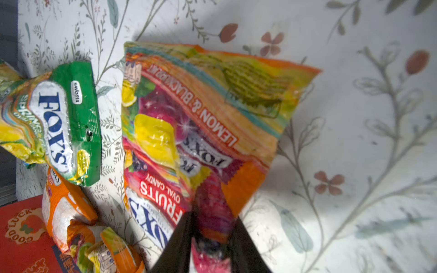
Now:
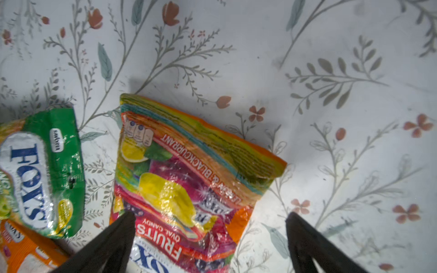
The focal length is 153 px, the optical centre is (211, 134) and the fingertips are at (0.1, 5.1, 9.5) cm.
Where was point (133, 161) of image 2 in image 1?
[127, 105]
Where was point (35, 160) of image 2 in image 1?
[57, 107]
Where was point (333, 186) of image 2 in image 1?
[390, 156]
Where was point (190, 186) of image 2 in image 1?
[171, 119]
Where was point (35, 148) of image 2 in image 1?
[57, 96]
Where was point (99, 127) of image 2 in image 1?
[110, 81]
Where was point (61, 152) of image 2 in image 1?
[80, 104]
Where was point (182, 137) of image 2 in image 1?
[167, 63]
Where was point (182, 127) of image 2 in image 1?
[171, 55]
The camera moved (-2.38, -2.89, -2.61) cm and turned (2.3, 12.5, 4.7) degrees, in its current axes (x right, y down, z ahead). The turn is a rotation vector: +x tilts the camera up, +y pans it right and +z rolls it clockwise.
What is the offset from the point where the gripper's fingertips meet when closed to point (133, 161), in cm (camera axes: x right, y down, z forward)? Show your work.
Match in image 1: (127, 105)
Lens distortion: small
With the camera's turn undone = (127, 105) rotated by (-2.3, -12.5, -4.7) degrees = (75, 117)
Parallax in x = 75 - 133 = -58 px
Pixels from centre = 75 - 211 = -136 px
Depth = (focal length × move right - pixels from centre × move ahead) / parallax = (153 × (-2.38) - (-136) × (-2.61)) / (-58) = (-364.14 - 354.96) / (-58) = -719.1 / (-58) = 12.4 cm
Right of the camera = (x - centre x) × depth / focal length = (133 - 211) × 12.4 / 153 = -6.3 cm
Down from the camera = (y - centre y) × depth / focal length = (161 - 134) × 12.4 / 153 = 2.2 cm
From the fingertips = (right, down, depth) - fingertips = (-6.3, 2.2, 12.4) - (0.1, 5.1, 9.5) = (-6.4, -2.9, 2.9) cm
Between the fingers? no
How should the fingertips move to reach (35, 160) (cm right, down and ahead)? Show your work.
Match in image 1: (57, 107)
Lens distortion: small
With the camera's turn undone = (57, 107) rotated by (-2.3, -12.5, -4.7) degrees = (-32, 124)
Parallax in x = -32 - 35 = -67 px
Pixels from centre = -32 - 211 = -243 px
Depth = (focal length × move right - pixels from centre × move ahead) / parallax = (153 × (-2.38) - (-243) × (-2.61)) / (-67) = (-364.14 - 634.23) / (-67) = -998.37 / (-67) = 14.9 cm
Right of the camera = (x - centre x) × depth / focal length = (35 - 211) × 14.9 / 153 = -17.1 cm
Down from the camera = (y - centre y) × depth / focal length = (160 - 134) × 14.9 / 153 = 2.5 cm
From the fingertips = (right, down, depth) - fingertips = (-17.1, 2.5, 14.9) - (0.1, 5.1, 9.5) = (-17.2, -2.6, 5.4) cm
Between the fingers? no
